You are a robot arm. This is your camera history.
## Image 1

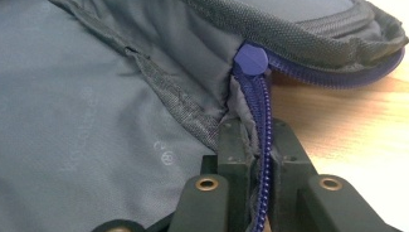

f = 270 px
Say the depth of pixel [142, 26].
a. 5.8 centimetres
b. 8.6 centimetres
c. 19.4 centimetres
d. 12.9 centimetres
d
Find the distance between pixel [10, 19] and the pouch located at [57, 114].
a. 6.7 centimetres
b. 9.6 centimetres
b
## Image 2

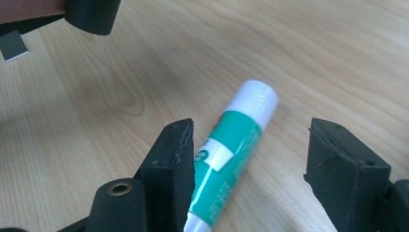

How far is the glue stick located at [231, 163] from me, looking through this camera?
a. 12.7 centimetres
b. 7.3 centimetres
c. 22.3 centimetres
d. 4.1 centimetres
a
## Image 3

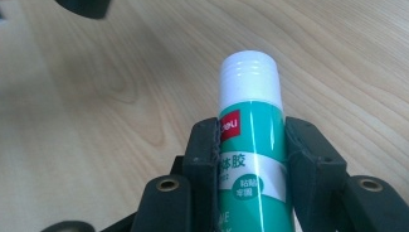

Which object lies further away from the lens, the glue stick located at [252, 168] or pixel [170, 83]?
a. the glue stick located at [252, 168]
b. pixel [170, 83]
b
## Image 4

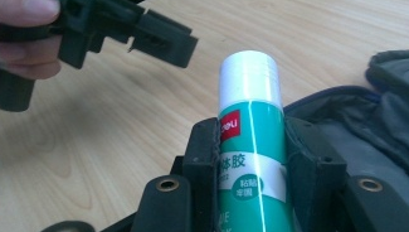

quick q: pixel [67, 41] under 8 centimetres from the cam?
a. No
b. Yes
a
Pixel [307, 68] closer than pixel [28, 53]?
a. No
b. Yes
a
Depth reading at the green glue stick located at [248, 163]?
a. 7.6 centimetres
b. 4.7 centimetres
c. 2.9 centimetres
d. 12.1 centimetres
a
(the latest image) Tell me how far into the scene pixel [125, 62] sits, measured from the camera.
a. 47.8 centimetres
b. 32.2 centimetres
b
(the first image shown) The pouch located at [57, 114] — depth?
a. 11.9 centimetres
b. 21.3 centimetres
a
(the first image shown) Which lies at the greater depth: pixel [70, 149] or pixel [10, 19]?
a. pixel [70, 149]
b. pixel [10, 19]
b
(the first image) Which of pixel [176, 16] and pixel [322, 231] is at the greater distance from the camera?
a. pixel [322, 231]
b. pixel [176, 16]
b
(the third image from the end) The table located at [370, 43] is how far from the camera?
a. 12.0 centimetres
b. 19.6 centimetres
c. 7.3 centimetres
b
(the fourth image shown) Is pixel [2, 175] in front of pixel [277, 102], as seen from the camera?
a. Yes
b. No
b
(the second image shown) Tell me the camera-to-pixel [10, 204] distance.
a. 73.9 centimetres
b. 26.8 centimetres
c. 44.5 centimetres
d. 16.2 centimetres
d
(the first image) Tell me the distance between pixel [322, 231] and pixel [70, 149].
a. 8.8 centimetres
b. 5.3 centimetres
a
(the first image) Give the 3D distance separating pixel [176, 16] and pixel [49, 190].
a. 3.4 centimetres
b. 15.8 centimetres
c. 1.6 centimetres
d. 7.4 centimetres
d
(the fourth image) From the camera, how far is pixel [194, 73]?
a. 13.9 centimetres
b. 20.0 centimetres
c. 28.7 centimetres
c
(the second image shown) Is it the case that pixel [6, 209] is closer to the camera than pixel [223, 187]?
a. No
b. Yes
a
